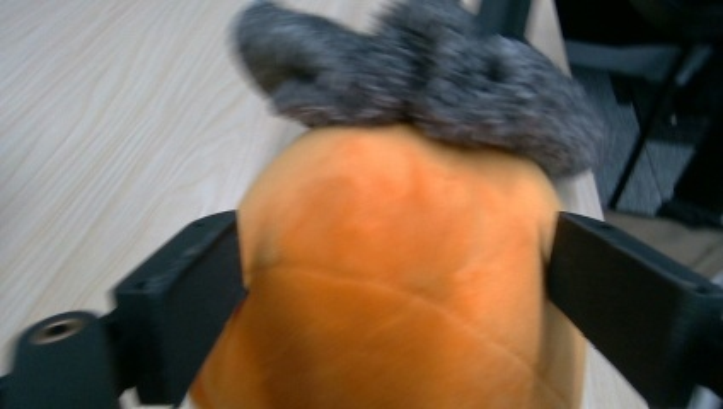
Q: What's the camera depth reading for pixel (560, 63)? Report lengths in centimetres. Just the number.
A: 29.6
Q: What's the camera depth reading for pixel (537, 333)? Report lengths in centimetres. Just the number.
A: 8.7
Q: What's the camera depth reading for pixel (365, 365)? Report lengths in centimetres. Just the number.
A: 8.3
